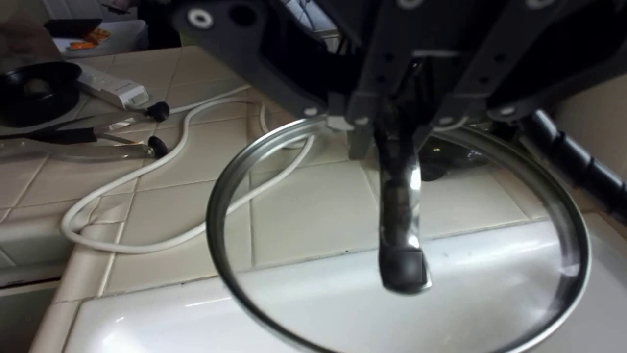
Give the depth of the spot at pixel [200, 202] relative to the camera. In m, please.
=> 0.409 m
